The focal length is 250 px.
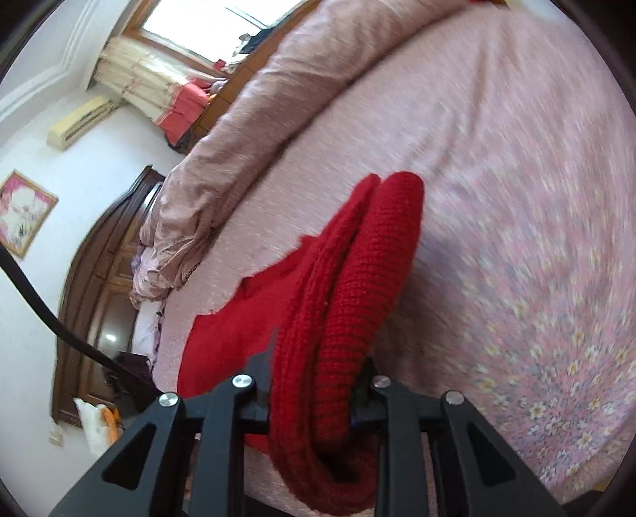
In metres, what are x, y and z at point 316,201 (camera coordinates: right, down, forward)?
(0.013, -0.103, 0.343)

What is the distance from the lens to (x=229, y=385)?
0.08 metres

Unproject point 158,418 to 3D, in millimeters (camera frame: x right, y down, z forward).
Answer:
(-46, 46, 55)

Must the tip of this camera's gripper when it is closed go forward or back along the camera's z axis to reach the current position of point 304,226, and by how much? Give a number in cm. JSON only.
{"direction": "forward", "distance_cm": 21.2}

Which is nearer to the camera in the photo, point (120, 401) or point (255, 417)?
point (255, 417)

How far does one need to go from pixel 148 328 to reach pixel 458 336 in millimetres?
1134

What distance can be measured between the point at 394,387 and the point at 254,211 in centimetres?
48.1

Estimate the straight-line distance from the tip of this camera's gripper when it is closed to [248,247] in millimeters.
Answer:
359

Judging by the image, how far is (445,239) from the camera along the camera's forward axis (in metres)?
0.17

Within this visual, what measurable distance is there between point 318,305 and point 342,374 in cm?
2.7

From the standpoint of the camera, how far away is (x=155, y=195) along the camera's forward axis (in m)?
1.69

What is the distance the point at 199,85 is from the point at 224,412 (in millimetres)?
2703

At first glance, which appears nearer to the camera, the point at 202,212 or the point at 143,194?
the point at 202,212

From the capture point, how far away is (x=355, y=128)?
33.6 cm

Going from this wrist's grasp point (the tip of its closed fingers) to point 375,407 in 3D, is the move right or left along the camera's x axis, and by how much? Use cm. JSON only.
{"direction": "right", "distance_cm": 2.2}

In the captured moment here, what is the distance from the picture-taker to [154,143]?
1.88 m

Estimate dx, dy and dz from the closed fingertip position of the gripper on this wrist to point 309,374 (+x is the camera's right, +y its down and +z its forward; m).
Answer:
(0.000, -0.001, -0.050)

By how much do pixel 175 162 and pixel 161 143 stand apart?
311mm

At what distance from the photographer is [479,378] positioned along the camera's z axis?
0.12m

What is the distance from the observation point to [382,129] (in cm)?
28.5

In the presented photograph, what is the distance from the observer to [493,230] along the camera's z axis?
0.459 feet

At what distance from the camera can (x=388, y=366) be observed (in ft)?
0.56

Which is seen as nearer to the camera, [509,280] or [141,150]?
[509,280]

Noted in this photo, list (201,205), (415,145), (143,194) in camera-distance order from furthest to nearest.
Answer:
(143,194), (201,205), (415,145)

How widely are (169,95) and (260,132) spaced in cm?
224.5

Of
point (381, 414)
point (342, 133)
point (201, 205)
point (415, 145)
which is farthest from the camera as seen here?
point (201, 205)

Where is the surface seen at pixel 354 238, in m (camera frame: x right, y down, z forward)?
(0.021, -0.015, 0.104)
